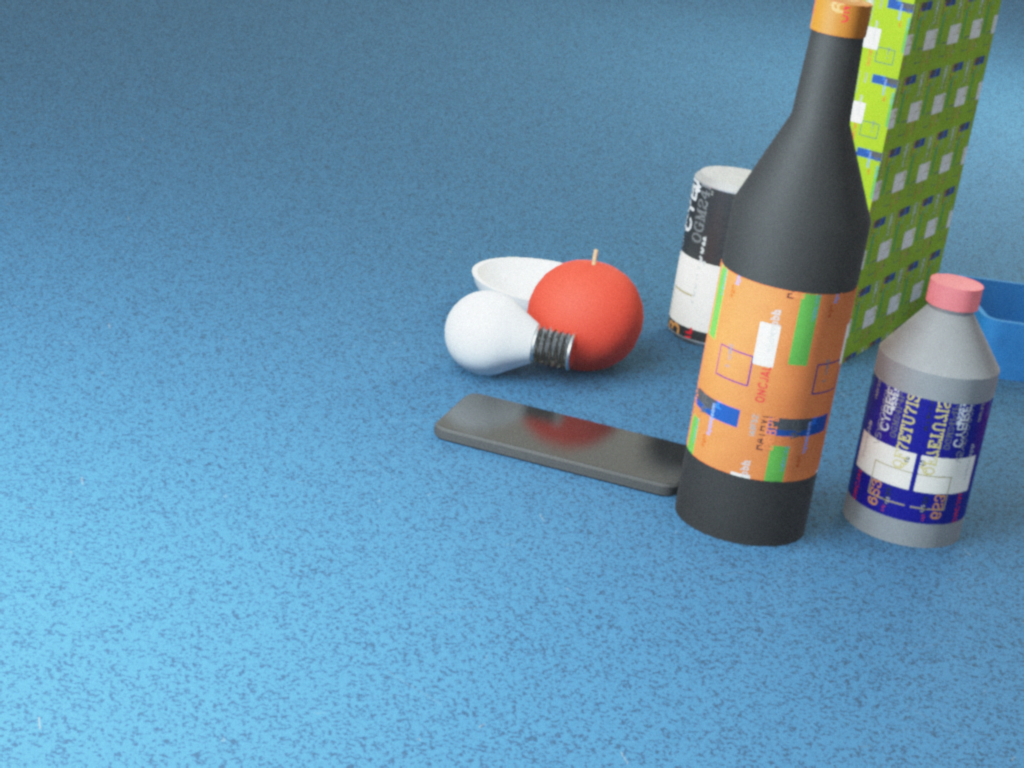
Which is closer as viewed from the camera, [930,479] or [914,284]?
[930,479]

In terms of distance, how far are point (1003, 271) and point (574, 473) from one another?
0.736 m

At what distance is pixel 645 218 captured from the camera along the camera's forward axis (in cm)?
175.7

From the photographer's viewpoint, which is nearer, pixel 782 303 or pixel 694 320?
pixel 782 303

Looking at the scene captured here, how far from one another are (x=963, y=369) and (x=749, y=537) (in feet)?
0.501

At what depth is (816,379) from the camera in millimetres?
1082

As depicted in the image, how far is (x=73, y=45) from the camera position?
208.5 cm

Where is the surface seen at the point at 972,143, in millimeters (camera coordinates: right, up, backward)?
(535, 280, -2301)

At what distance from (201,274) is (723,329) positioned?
0.480 m

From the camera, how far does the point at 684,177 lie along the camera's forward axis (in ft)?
6.324

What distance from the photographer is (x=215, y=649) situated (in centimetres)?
90.9

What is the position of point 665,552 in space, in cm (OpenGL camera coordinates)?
(8.4, -9.2, -108.4)

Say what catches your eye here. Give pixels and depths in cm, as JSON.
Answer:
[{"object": "bulb", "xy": [503, 336], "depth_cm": 128.0}, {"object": "bottle", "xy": [782, 307], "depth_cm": 106.3}]

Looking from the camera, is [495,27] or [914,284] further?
[495,27]

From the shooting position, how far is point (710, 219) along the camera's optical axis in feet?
4.603

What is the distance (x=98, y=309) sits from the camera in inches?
51.99

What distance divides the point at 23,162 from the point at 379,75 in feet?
2.025

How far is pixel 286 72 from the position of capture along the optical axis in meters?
2.114
